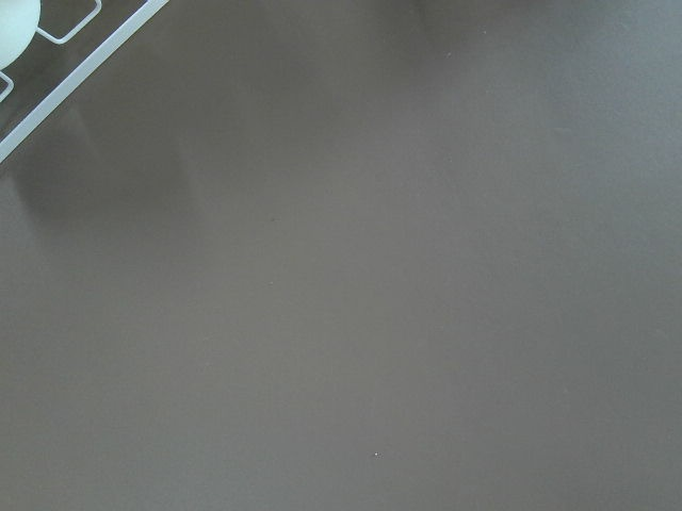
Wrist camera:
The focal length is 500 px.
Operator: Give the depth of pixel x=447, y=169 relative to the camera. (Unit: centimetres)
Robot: 36.4 centimetres
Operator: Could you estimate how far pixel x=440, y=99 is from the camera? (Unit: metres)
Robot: 0.366 metres
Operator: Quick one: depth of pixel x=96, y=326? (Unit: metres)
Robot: 0.364 metres
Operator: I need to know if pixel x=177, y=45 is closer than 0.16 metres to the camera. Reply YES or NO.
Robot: NO
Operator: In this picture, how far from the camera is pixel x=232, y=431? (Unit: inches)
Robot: 14.2 inches
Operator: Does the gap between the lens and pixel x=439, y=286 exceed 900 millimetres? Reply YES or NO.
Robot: NO
